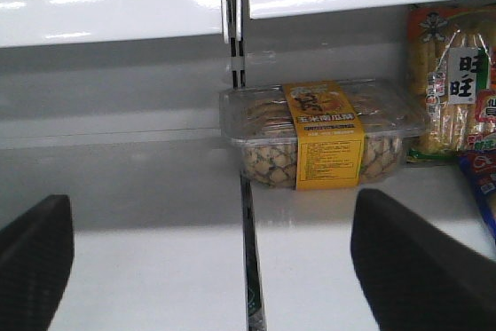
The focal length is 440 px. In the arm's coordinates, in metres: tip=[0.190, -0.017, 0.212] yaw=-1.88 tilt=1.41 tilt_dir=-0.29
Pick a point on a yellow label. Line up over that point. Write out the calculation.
Yellow label: at (323, 133)
Where the gripper would land: below the picture
Error right in the picture ≈ 0.108 m
Error up in the picture ≈ 0.321 m
Picture right, in the arm's axes = (cos(yaw), sin(yaw)) = (cos(-1.88), sin(-1.88)) = (-0.304, -0.953)
Picture up, in the arm's axes = (-sin(yaw), cos(yaw)) = (0.953, -0.304)
Move = error right × picture right + error up × picture up = 0.108 × (-0.304, -0.953) + 0.321 × (0.953, -0.304) = (0.273, -0.201) m
Target = tip + move = (0.190, -0.017) + (0.273, -0.201) = (0.463, -0.218) m
Length of the move = √(0.273² + (-0.201)²) = 0.339 m
Lined up before moving (within 0.02 m)? 0.339 ≥ 0.02, so no
